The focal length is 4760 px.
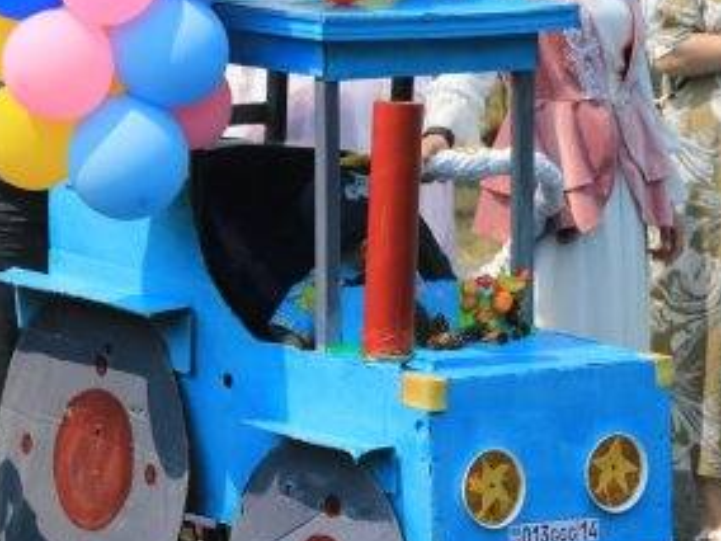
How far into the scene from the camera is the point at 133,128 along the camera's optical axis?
9.09 m

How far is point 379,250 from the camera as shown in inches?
356

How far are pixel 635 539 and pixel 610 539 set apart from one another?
0.06 meters

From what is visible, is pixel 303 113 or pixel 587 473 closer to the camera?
pixel 587 473

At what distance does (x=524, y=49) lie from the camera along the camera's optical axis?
31.0 feet

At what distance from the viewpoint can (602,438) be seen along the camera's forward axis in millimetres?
9029

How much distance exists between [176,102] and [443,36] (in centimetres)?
53

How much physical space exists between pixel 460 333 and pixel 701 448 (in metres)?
2.43

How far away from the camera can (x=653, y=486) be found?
9.10 meters

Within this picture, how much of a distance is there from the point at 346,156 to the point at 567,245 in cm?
93

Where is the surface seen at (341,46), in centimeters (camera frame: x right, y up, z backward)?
(-4, 43, -906)

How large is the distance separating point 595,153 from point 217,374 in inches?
63.6

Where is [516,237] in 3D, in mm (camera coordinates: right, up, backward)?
(319, 68, -9740)

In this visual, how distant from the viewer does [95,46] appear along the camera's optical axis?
9064mm

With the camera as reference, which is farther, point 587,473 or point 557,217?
point 557,217

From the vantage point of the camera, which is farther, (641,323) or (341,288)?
(641,323)

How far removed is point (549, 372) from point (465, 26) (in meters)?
0.75

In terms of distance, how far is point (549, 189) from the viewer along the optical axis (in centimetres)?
1053

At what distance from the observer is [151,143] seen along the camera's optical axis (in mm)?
9090

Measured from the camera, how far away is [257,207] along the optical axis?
9.94 meters

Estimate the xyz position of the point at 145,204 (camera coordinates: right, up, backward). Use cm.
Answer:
(-42, 13, -921)
